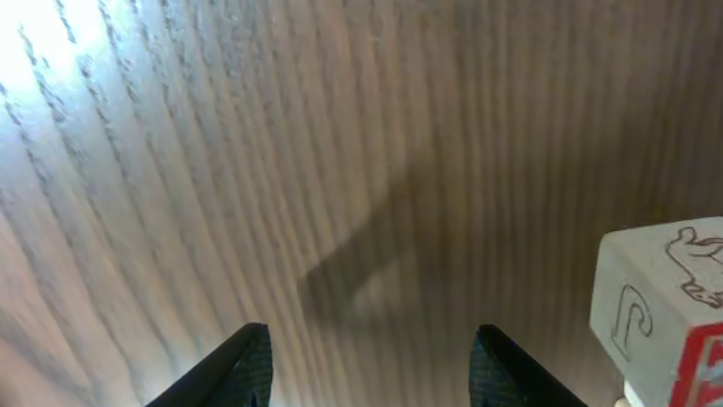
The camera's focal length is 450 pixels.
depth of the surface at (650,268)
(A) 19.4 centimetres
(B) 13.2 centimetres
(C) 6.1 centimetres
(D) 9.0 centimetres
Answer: (D) 9.0 centimetres
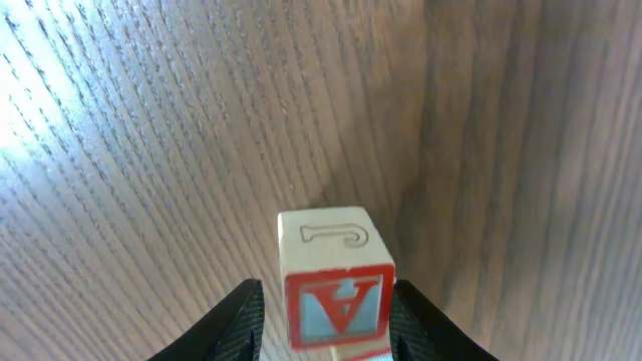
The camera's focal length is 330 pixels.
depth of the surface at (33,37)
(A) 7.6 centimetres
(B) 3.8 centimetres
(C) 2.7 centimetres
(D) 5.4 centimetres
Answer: (A) 7.6 centimetres
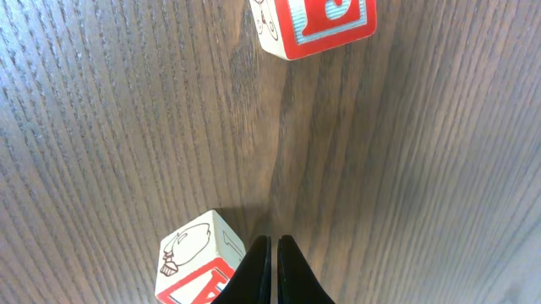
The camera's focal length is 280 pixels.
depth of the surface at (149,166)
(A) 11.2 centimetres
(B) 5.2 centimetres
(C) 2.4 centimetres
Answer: (A) 11.2 centimetres
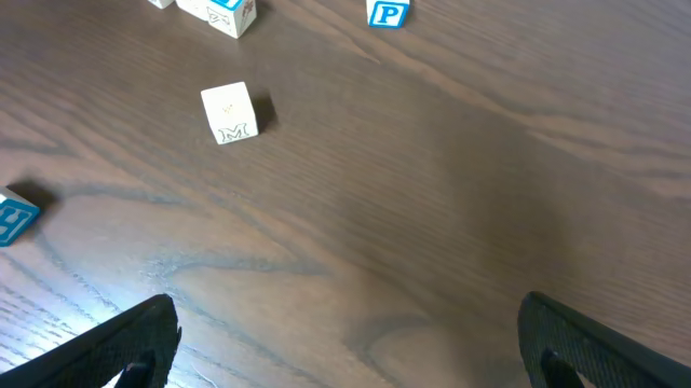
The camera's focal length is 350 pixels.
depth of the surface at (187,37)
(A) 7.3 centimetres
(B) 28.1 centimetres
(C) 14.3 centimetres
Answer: (B) 28.1 centimetres
